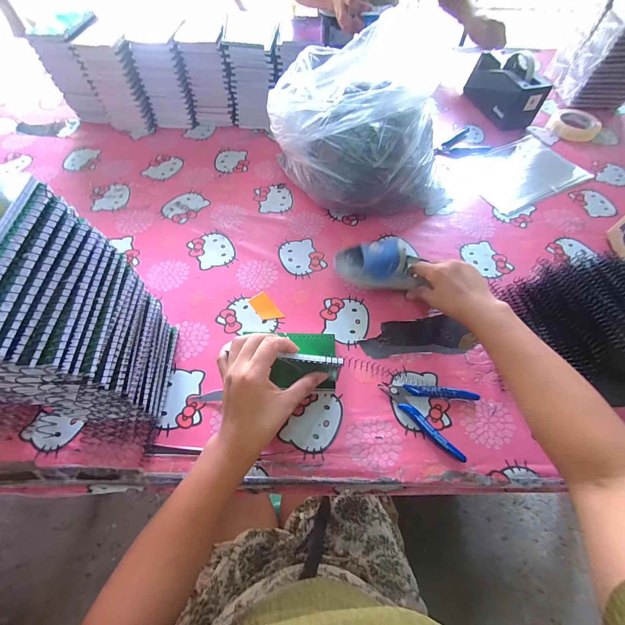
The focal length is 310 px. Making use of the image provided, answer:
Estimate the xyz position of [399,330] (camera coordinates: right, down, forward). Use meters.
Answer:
(0.131, 0.026, 0.461)

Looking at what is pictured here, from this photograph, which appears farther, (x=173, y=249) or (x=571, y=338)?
(x=173, y=249)

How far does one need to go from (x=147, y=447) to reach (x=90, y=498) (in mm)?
1131

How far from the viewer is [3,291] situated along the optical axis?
0.196m

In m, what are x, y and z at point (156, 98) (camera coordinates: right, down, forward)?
(-0.348, -0.479, 0.685)

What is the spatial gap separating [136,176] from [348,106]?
0.459 metres

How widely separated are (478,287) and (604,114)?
2.847 feet

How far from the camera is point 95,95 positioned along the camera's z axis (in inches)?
26.36

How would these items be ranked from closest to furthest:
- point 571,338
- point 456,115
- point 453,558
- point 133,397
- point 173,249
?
point 133,397
point 571,338
point 173,249
point 456,115
point 453,558

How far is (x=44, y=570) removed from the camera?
103.8cm

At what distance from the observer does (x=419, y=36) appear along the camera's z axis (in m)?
1.013

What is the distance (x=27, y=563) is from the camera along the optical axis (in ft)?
3.366

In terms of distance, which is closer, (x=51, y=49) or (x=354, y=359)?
(x=354, y=359)

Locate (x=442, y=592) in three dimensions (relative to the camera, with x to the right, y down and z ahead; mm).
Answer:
(435, 932, 1022)

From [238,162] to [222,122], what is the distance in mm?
146

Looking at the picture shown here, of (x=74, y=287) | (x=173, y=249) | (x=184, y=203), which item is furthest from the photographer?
(x=184, y=203)

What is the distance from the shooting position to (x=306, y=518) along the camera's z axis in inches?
17.95

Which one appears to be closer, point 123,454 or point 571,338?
point 123,454

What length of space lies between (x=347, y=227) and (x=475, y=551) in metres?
1.165

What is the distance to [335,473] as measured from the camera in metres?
0.360

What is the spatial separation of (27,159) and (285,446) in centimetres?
80.9

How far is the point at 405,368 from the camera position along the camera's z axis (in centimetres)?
43.0

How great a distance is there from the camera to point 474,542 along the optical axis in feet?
3.414
